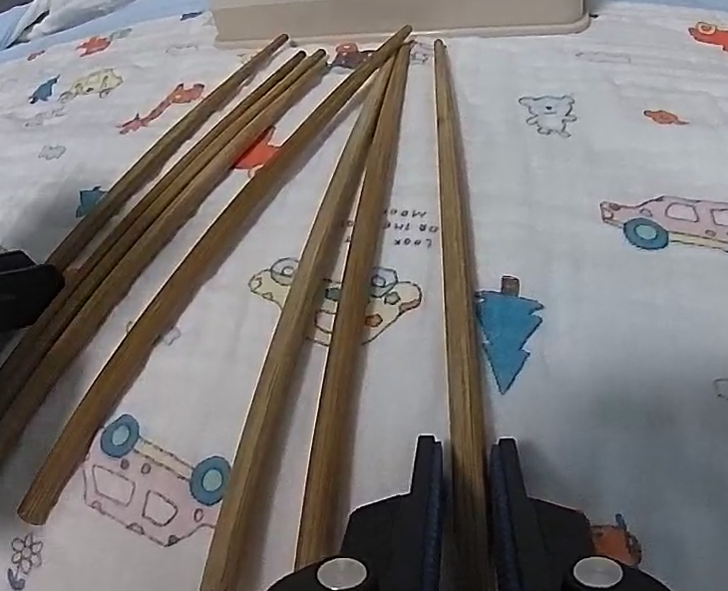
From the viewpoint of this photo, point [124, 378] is 16.3 centimeters away.
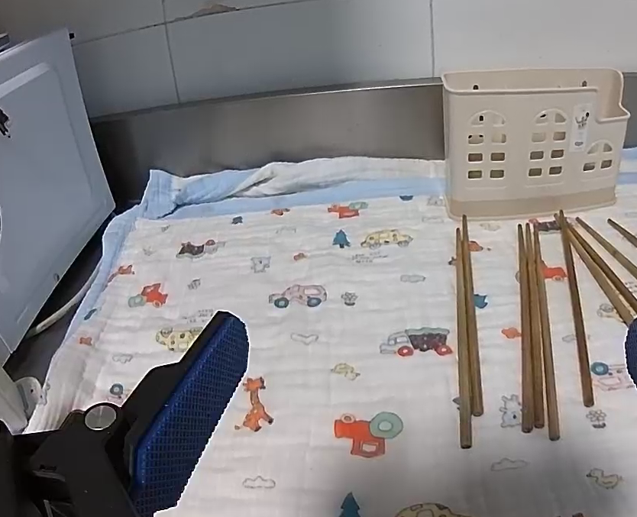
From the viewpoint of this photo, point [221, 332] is 10.9 centimeters away.
